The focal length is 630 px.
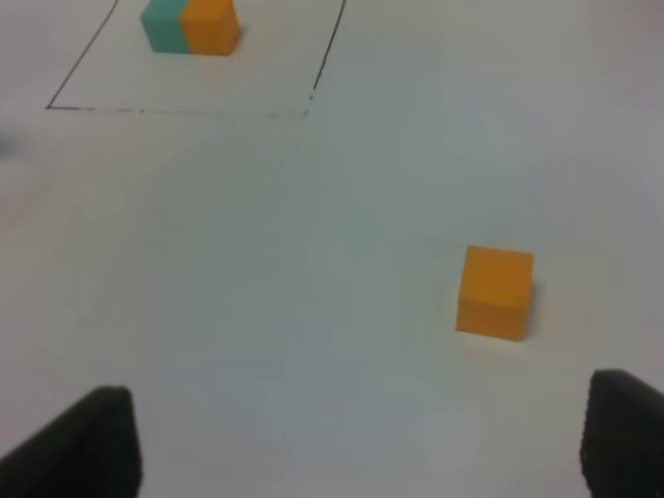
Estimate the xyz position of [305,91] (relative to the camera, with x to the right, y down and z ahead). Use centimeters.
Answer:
(-2.5, -13.8, 55.3)

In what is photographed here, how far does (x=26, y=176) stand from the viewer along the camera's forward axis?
20.36 inches

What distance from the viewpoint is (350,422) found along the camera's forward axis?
14.14 inches

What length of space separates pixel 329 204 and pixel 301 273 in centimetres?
6.5

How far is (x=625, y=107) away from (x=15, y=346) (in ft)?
1.568

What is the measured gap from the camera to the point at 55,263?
45.6cm

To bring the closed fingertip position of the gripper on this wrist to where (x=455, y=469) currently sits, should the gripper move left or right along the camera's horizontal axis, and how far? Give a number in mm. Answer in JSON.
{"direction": "right", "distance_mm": 62}

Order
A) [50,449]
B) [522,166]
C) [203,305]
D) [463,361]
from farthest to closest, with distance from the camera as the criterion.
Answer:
1. [522,166]
2. [203,305]
3. [463,361]
4. [50,449]

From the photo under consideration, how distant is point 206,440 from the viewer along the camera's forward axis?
0.361 metres

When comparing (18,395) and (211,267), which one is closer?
(18,395)

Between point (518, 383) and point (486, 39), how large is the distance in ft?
1.119

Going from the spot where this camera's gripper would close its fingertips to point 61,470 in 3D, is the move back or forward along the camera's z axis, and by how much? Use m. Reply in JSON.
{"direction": "back", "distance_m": 0.030}

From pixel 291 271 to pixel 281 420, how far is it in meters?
0.107

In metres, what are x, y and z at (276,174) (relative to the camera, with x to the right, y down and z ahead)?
(-0.045, -0.059, 0.492)

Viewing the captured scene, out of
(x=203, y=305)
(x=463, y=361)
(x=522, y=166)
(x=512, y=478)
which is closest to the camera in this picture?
(x=512, y=478)

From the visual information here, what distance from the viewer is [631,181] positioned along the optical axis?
1.488ft

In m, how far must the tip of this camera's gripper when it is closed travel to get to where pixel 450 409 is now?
0.254

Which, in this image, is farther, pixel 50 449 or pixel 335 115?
pixel 335 115

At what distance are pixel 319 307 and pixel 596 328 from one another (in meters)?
0.170

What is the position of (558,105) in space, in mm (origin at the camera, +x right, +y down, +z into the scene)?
(180, -116, 511)

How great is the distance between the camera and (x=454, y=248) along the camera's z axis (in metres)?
0.431

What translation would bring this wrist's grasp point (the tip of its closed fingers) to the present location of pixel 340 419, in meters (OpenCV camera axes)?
(0.001, 0.067, 0.241)

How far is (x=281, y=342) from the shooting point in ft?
1.301

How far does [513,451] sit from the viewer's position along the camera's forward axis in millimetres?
341

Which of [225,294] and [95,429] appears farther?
[225,294]

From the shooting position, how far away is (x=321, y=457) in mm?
349

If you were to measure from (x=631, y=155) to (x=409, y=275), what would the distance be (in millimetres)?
196
